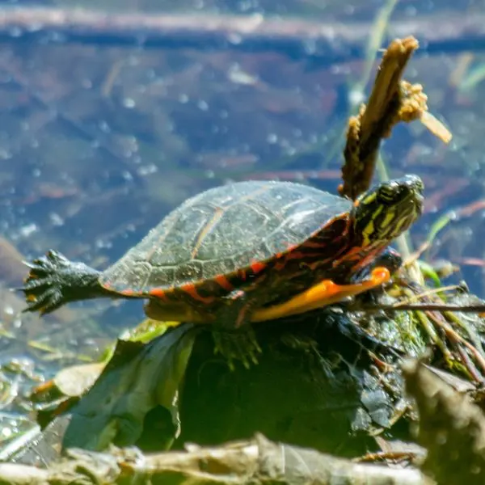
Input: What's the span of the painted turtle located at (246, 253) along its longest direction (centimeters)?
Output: 18.8
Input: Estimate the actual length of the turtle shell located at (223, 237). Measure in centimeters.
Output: 12.6
